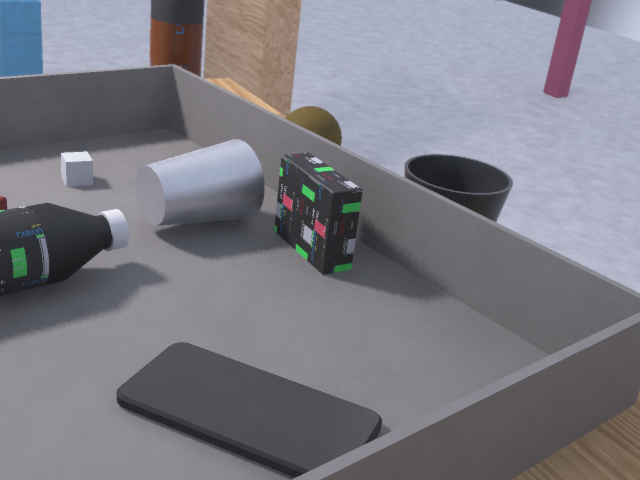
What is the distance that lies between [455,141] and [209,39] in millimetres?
1129

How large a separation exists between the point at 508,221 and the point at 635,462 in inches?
77.46

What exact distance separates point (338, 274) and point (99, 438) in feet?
0.85

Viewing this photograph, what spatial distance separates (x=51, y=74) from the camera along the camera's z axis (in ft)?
2.67

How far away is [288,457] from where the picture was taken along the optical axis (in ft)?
1.43

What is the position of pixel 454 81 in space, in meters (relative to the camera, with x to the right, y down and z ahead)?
(0.650, -0.766, 3.918)

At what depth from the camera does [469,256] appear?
61.7cm

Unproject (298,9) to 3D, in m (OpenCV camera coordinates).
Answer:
(-0.054, -0.579, 2.034)

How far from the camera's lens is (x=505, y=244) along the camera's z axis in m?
0.59

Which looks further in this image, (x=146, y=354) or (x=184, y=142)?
(x=184, y=142)

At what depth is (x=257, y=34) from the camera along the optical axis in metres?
2.05

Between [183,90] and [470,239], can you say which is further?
[183,90]

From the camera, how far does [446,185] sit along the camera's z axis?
724mm

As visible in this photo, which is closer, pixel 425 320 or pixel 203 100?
pixel 425 320

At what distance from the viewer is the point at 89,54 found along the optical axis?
141.54 inches

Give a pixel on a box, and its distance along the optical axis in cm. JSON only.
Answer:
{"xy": [317, 212], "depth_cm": 64.0}

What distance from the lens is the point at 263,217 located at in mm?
735

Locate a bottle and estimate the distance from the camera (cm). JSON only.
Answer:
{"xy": [53, 243], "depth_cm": 55.5}

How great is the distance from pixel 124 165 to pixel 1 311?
0.951 feet
